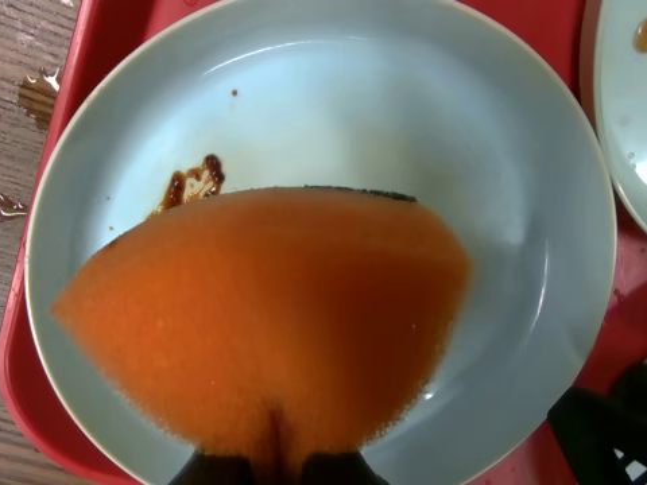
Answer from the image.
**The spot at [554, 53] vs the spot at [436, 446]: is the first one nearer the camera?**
Yes.

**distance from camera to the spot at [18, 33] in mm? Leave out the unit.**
121

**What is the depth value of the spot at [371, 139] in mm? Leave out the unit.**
144

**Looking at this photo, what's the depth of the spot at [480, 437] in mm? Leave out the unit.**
177

